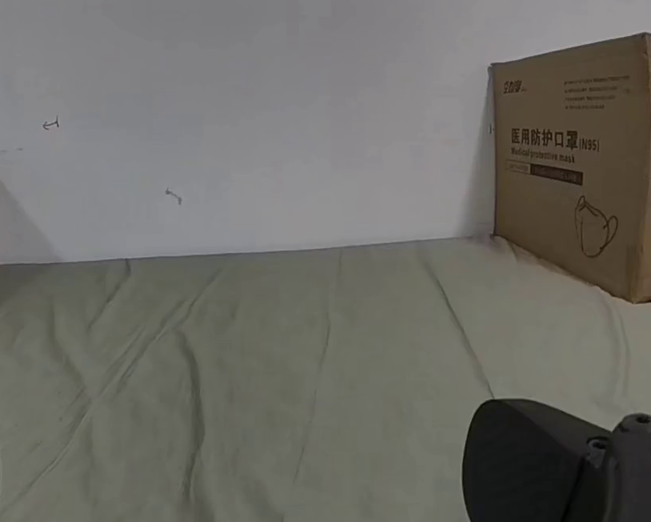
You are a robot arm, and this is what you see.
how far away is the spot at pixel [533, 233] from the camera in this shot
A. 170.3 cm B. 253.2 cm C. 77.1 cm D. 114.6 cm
D. 114.6 cm
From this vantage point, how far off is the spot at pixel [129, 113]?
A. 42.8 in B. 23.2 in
A. 42.8 in
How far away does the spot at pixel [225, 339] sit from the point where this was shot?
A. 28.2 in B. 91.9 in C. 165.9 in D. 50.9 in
A. 28.2 in
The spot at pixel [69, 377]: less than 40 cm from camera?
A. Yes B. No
B. No
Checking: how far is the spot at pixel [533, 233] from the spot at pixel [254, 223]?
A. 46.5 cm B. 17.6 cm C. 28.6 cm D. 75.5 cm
D. 75.5 cm
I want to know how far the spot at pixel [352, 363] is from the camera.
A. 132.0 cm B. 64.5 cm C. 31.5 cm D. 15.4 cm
B. 64.5 cm
